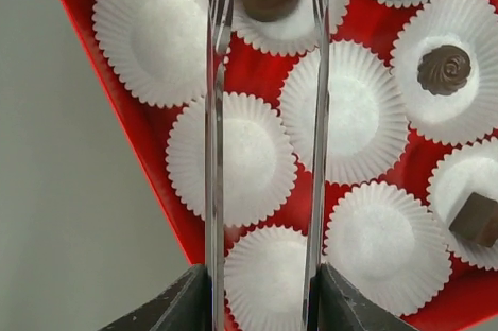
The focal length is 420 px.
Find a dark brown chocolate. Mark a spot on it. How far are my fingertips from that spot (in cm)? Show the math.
Where the fingertips would meet: pixel (262, 273), depth ≈ 14.9 cm
Dark brown chocolate: pixel (446, 65), depth ≈ 23.1 cm
Ahead = object depth - fingertip depth = 23.1 - 14.9 = 8.2 cm
Right of the fingertips ≈ 10.1 cm
Down from the fingertips ≈ -10.5 cm
Distance = √(ahead² + right² + down²) = √(8.2² + 10.1² + (-10.5)²) = 16.7 cm
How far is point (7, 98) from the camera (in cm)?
25.7
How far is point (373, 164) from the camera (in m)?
0.233
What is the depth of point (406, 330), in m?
0.089
